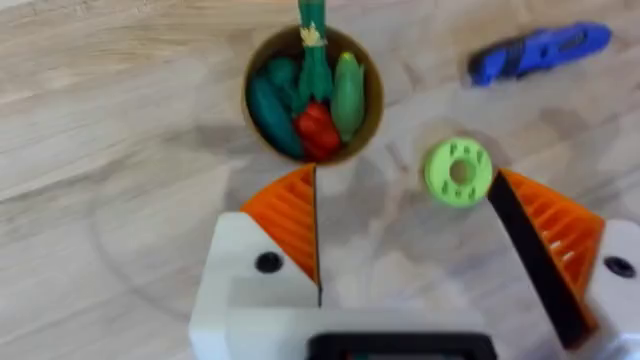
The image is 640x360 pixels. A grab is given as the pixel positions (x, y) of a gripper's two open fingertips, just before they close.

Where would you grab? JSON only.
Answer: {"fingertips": [[529, 33], [542, 76]]}

